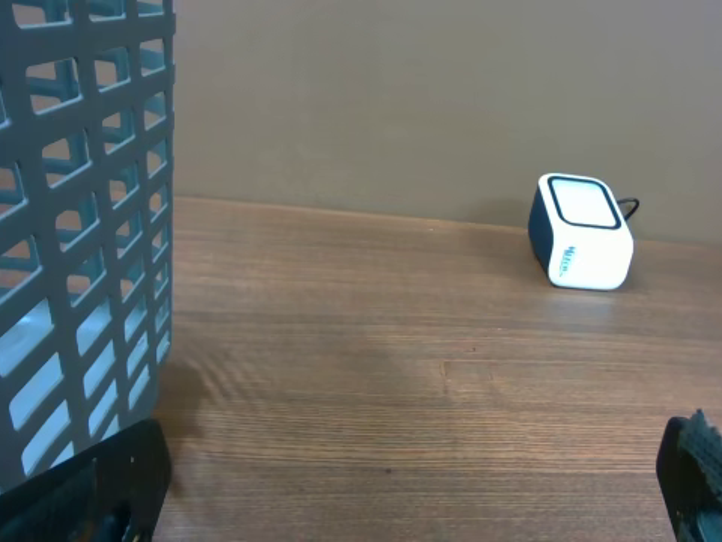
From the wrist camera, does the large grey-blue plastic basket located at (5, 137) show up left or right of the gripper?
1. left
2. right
1. left

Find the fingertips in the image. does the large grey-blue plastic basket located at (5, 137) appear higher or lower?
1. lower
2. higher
2. higher

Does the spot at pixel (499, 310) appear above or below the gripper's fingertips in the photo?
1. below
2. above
2. above

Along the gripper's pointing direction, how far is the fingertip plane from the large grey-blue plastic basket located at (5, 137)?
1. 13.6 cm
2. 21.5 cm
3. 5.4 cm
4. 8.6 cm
3. 5.4 cm

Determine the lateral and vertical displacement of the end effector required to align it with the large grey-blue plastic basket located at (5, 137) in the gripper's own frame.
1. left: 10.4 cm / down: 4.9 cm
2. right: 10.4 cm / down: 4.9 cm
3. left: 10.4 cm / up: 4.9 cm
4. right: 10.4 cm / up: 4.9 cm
3. left: 10.4 cm / up: 4.9 cm

